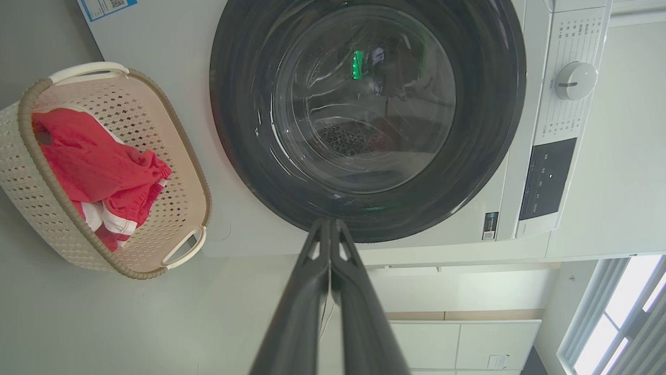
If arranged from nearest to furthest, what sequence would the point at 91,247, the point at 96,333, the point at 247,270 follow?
the point at 91,247
the point at 96,333
the point at 247,270

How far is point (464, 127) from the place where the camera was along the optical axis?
1.283ft

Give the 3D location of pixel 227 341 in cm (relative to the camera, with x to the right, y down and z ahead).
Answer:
(-29.6, 43.2, 73.2)

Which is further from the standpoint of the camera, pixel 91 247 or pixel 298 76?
pixel 298 76

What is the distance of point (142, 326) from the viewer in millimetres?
476

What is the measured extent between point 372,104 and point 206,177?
343 mm

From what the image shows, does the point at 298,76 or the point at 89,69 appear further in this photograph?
the point at 298,76

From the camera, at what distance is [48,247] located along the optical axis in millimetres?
347

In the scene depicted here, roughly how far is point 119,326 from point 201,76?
0.441m

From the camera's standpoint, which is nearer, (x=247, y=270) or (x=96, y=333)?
(x=96, y=333)

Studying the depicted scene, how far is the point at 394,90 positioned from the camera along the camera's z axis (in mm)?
426

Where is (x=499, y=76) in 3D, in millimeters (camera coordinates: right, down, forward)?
(220, -146, 340)

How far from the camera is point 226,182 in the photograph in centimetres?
51.0

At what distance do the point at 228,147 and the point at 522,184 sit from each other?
0.473 metres

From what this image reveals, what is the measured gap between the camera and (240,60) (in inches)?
14.71

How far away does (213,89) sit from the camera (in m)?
0.393

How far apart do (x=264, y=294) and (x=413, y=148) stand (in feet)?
2.708

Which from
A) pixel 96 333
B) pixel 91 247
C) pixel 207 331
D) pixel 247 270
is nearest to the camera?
pixel 91 247

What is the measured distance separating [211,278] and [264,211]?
1.030ft

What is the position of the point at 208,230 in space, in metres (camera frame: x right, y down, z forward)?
(-0.271, 0.095, 0.573)

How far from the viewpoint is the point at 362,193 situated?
0.471 m

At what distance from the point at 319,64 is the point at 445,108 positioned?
213mm

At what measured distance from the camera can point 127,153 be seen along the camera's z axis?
1.129 ft
